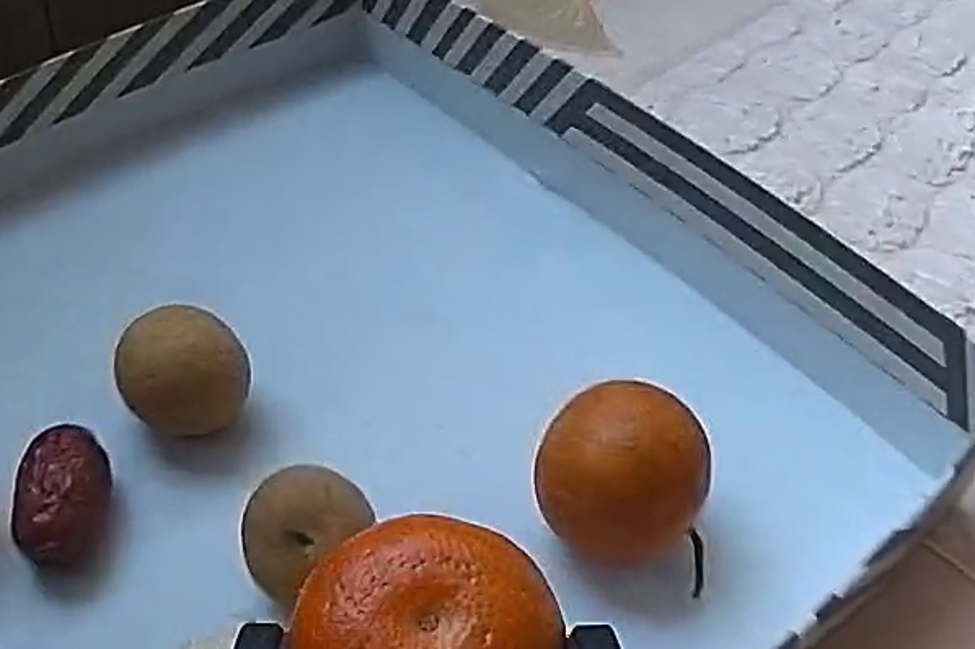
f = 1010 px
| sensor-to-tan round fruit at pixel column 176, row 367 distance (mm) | 190 |
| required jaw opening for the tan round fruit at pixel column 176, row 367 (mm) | 27 |
